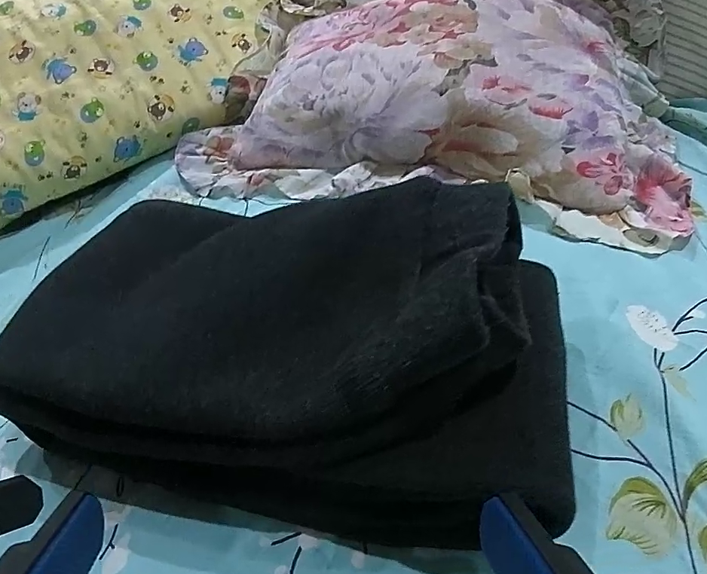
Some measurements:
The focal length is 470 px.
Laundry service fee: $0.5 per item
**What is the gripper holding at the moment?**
Nothing that can be seen.

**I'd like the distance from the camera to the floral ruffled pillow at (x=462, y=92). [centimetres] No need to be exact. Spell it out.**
thirty-four centimetres

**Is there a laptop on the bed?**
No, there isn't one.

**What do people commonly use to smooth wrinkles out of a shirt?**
An iron.

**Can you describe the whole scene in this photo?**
A folded piece of black fabric lies on a bed covered with a light blue sheet that has a floral and leaf pattern. Behind it are a ruffled floral pillow and something yellow with a cartoon animal print. Parts of a gripper show along the bottom edge.

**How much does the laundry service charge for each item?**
$0.5

